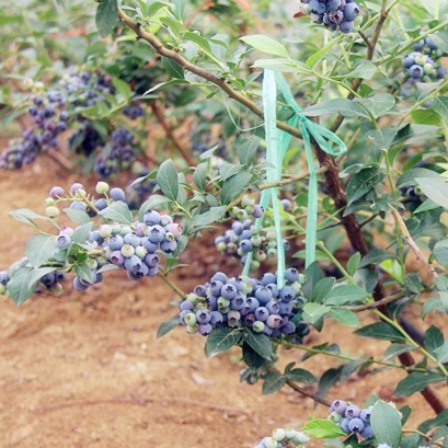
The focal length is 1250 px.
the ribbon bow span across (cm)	6.1
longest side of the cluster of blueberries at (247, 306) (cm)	9.2
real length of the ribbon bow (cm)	16.4
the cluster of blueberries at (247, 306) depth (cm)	92.8
